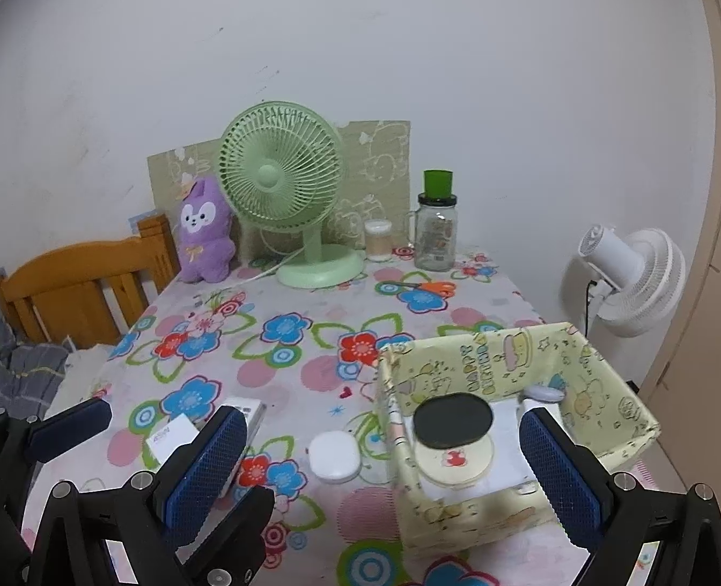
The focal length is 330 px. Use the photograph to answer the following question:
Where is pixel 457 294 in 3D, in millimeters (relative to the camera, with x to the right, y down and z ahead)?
(162, 2, 534)

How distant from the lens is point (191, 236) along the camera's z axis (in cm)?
60.4

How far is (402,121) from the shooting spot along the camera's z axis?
61.2 cm

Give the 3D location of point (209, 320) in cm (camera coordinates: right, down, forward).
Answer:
(-25.3, 4.3, 51.2)

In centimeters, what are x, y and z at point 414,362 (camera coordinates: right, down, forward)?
(4.5, 5.9, 27.2)

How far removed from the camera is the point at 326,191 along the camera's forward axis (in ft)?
1.56

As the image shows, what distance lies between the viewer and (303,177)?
451mm

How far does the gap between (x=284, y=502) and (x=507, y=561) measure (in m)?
0.19

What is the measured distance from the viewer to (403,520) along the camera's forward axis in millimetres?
173

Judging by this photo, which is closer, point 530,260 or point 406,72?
point 406,72

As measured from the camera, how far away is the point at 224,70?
0.54m

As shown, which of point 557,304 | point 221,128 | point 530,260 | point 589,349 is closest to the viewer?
point 589,349

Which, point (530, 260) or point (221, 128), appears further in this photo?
point (530, 260)

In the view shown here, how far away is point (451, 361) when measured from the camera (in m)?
0.28

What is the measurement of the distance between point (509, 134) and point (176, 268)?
827 mm

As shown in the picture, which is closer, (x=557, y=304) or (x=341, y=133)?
(x=341, y=133)

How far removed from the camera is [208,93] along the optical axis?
21.92 inches

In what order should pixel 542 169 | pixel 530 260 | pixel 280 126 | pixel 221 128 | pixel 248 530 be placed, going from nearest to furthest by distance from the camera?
pixel 248 530, pixel 280 126, pixel 221 128, pixel 542 169, pixel 530 260

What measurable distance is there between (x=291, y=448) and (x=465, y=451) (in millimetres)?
166

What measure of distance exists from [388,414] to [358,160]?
0.57 metres

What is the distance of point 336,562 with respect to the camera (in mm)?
190

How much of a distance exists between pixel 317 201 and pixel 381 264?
0.22 m

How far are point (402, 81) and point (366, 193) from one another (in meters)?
0.26
